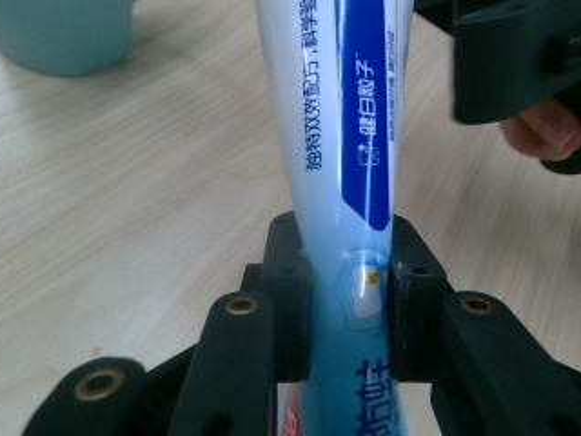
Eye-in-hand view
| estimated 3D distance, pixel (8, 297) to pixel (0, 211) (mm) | 41 |
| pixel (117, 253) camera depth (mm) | 180 |
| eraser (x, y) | not in frame |
